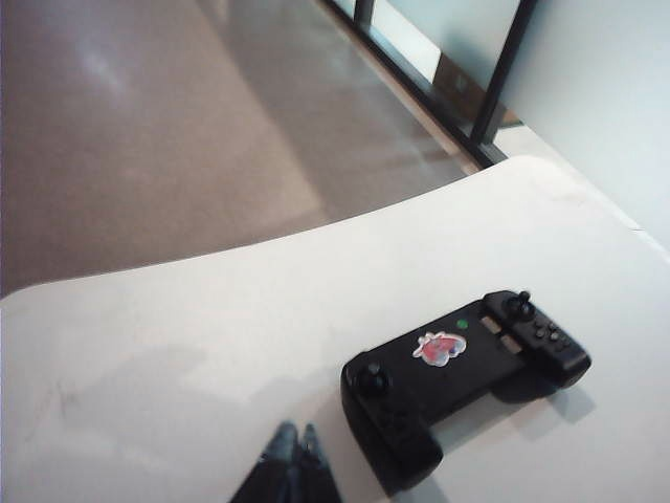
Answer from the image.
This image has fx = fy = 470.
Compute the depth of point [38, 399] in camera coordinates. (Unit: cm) 38.5
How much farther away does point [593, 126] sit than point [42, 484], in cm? 112.0
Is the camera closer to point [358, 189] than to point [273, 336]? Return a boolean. False
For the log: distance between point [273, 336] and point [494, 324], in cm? 21.1
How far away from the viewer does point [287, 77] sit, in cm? 227.6
